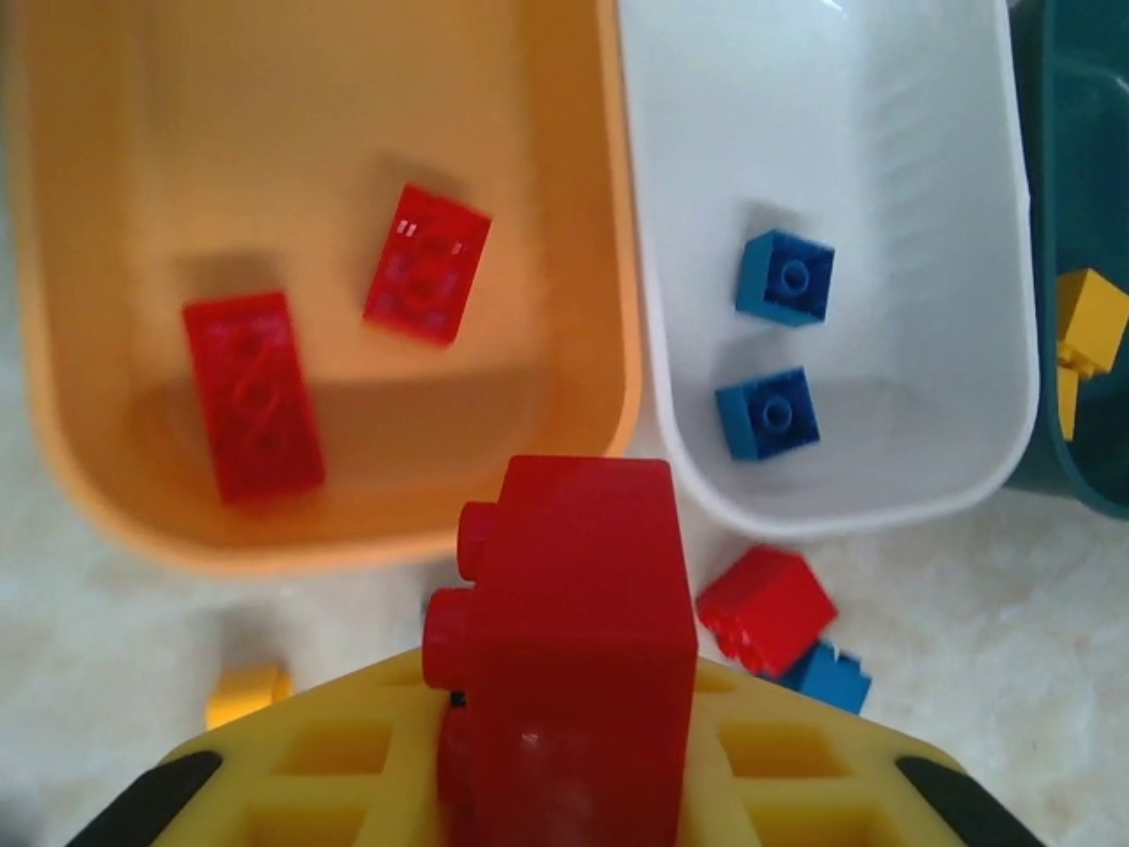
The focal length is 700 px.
Prompt: If someone said the blue lego at (785,269) is to the right of the yellow lego at (1091,304) in this photo, would they be right?
Response: no

Prompt: Is the list [the blue lego at (785,269), the yellow lego at (1091,304)] already sorted by image x from smallest to largest, with x growing rightward?
Response: yes

